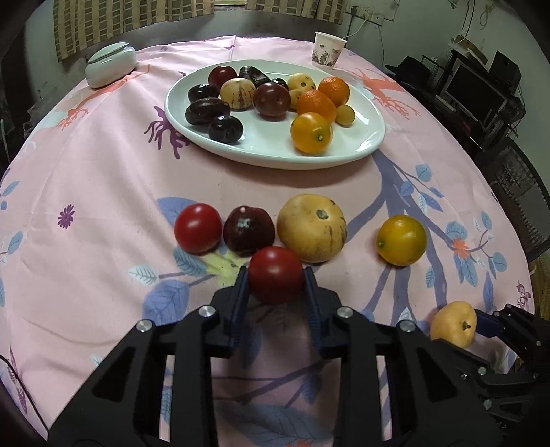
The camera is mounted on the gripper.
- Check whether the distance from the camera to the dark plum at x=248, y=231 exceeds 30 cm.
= No.
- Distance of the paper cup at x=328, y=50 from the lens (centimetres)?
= 33.2
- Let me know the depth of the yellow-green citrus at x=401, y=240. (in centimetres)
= 12.6
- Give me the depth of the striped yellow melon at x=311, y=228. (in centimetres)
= 12.0
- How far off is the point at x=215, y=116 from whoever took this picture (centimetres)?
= 17.0
